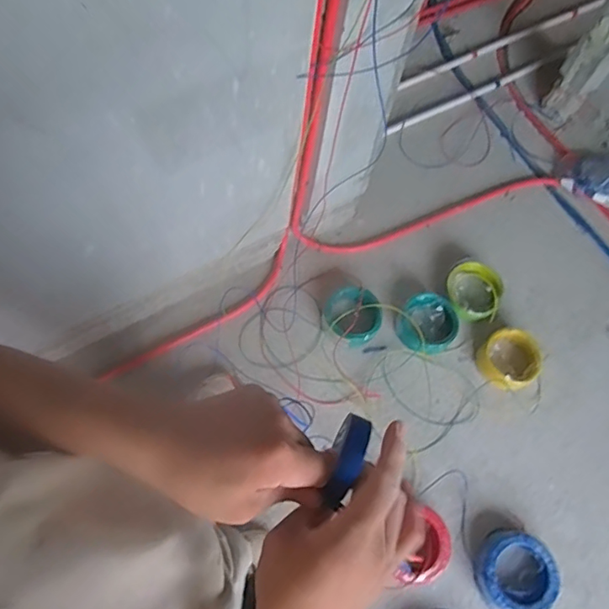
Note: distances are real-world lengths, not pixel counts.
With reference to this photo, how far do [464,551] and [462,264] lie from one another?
2.729 ft

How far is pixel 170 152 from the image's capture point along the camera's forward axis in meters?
1.023

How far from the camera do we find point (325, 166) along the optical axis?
1325 millimetres

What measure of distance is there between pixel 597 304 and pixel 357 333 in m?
0.821

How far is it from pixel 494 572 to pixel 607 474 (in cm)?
46.9

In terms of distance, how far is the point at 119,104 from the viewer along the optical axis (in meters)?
0.853

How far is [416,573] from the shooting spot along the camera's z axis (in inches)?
52.76

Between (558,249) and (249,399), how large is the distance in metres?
1.674

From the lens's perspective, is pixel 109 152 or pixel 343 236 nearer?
pixel 109 152

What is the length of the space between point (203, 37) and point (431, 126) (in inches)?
50.11

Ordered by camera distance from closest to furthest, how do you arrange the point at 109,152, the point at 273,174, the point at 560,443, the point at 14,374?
the point at 14,374 → the point at 109,152 → the point at 273,174 → the point at 560,443

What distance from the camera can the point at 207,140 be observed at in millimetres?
1044

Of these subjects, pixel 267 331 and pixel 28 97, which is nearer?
pixel 28 97

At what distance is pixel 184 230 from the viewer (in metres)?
1.291

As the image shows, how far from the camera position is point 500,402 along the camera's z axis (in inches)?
60.98

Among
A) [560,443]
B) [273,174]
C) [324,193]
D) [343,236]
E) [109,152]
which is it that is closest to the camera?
[109,152]

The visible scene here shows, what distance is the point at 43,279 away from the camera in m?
1.170

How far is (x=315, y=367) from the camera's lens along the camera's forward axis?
1.542 metres

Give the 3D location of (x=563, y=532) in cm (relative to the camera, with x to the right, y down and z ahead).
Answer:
(72.5, 63.6, 148.3)

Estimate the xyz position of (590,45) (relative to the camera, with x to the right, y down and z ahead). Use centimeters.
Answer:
(91.5, -83.1, 169.9)

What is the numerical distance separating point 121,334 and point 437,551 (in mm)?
1051

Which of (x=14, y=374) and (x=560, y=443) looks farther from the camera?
(x=560, y=443)

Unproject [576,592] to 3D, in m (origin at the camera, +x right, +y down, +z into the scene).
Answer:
(0.732, 0.775, 1.428)
